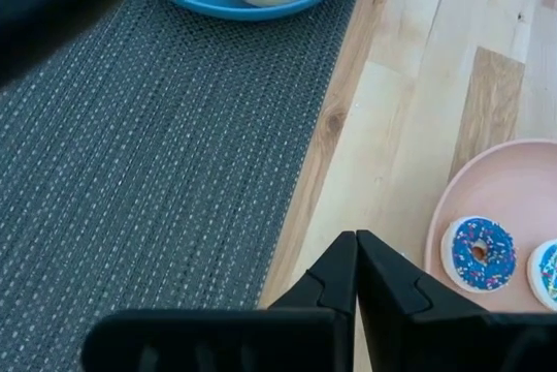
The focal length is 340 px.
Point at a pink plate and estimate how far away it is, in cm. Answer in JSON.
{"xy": [536, 185], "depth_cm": 25.0}
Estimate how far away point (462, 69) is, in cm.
27.9
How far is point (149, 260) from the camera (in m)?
0.20
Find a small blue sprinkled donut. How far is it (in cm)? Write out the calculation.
Pixel: (480, 258)
Endpoints: (478, 216), (478, 291)
Size in pixels = 291 − 216 = 75 px
True size ≈ 4.8 cm
Distance from the camera = focal length × true size ÷ size in pixels = 340 × 4.8 ÷ 75 = 21.8 cm
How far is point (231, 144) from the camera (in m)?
0.23
